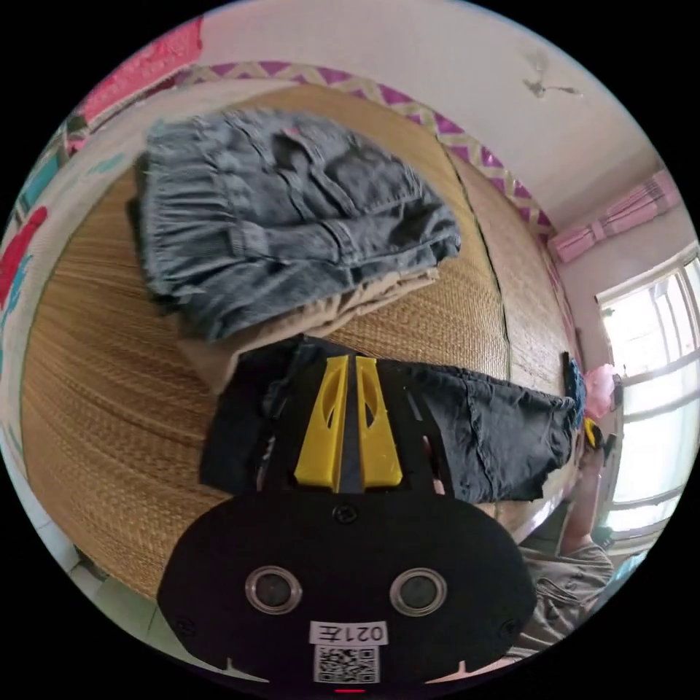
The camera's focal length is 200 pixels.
Q1. What is the distance between the camera and pixel <372, 237>? (Unit: inches)
A1. 8.2

Q2. How far away does pixel <535, 332> sit from the point where this was shot? (Unit: inches)
A2. 27.1

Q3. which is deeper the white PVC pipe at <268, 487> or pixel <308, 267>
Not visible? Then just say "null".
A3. null

Q4. How far from the camera would you say the beige garment at <364, 298> is? (Unit: inches)
Not visible? Then just say "null".
A4. 11.4

Q5. At which pixel can you see any black jeans, and how far away, in inches? Not visible? Then just say "null".
A5. <496, 437>, 16.1 inches

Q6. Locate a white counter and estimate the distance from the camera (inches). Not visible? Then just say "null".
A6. null

